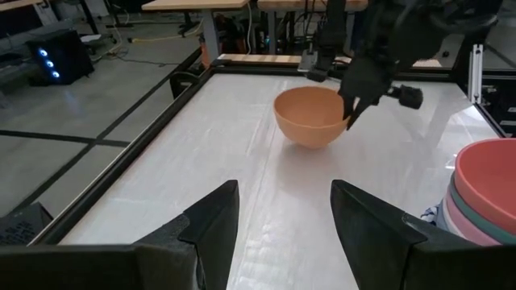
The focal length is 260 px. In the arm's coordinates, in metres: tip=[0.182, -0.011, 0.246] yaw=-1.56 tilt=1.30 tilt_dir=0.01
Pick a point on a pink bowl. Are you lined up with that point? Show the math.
Pink bowl: pixel (486, 159)
Where the gripper would land if it went straight down: below the picture
Offset right in the picture ≈ 0.223 m
Offset up in the picture ≈ 0.133 m
Picture right, in the arm's axes = (cos(yaw), sin(yaw)) = (cos(-1.56), sin(-1.56)) = (0.011, -1.000)
Picture up, in the arm's axes = (-sin(yaw), cos(yaw)) = (1.000, 0.011)
Move = offset right × picture right + offset up × picture up = 0.223 × (0.011, -1.000) + 0.133 × (1.000, 0.011) = (0.135, -0.222) m
Goal = tip + move = (0.182, -0.011) + (0.135, -0.222) = (0.317, -0.233) m
Distance to move = √(0.135² + (-0.222)²) = 0.260 m
Lined up (within 0.02 m)? 0.260 ≥ 0.02, so no
